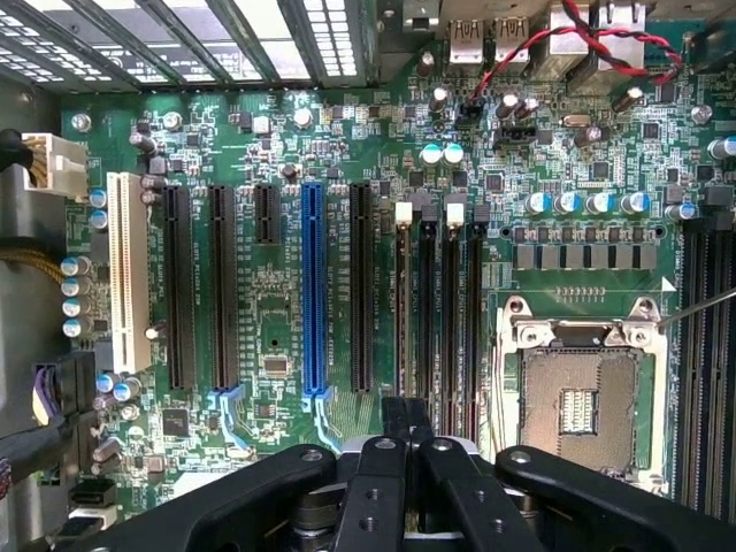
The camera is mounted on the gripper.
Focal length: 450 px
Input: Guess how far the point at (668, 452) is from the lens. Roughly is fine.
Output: Approximately 0.20 m.
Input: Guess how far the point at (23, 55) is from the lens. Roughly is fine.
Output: Approximately 0.16 m.
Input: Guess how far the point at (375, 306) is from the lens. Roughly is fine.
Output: Approximately 0.20 m.
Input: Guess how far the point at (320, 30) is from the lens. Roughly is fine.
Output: Approximately 0.15 m.
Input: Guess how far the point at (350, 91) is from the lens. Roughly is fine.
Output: Approximately 0.20 m.
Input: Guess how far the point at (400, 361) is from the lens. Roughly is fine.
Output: Approximately 0.20 m.
